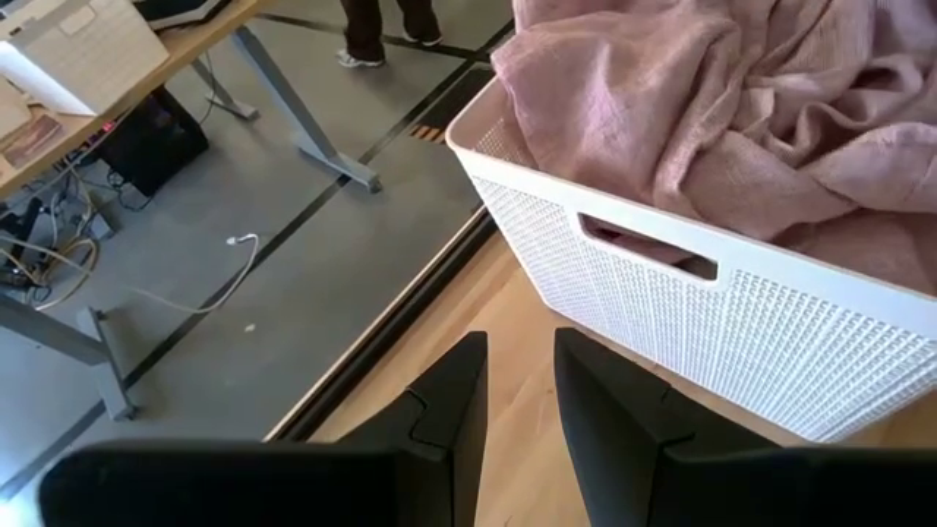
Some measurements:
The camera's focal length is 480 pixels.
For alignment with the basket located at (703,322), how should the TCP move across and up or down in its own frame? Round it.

5 inches to the right, then 3 inches down.

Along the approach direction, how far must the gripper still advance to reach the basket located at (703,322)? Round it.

~6 inches.

